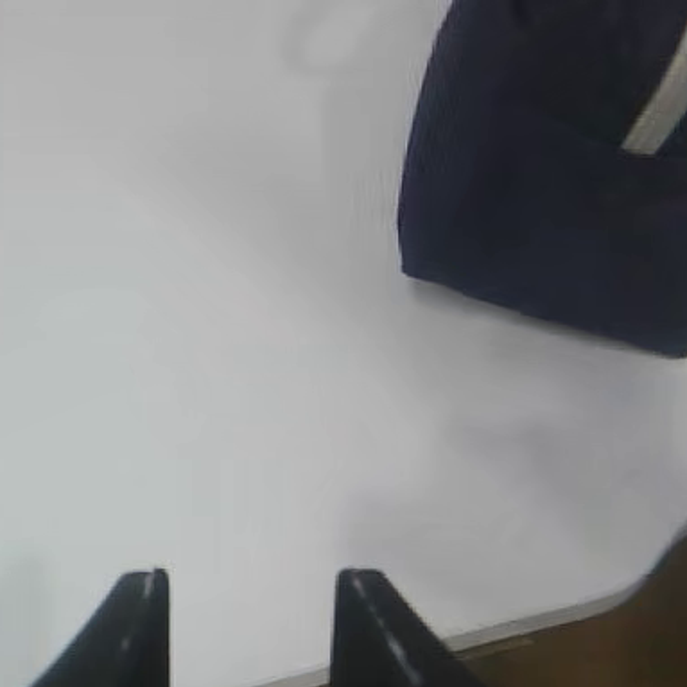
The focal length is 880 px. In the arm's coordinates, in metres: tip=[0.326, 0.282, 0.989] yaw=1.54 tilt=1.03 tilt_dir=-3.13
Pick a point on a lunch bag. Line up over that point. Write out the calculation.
Lunch bag: at (574, 200)
Where the gripper would land: below the picture
Error right in the picture ≈ 0.133 m
Error up in the picture ≈ 0.258 m
Picture right, in the arm's axes = (cos(yaw), sin(yaw)) = (cos(1.54), sin(1.54)) = (0.031, 1.000)
Picture up, in the arm's axes = (-sin(yaw), cos(yaw)) = (-1.000, 0.031)
Move = error right × picture right + error up × picture up = 0.133 × (0.031, 1.000) + 0.258 × (-1.000, 0.031) = (-0.254, 0.141) m
New position = tip + move = (0.326, 0.282) + (-0.254, 0.141) = (0.072, 0.423) m
Distance to move = √((-0.254)² + 0.141²) = 0.291 m
Lined up to begin with (within 0.02 m)? 0.291 ≥ 0.02, so no
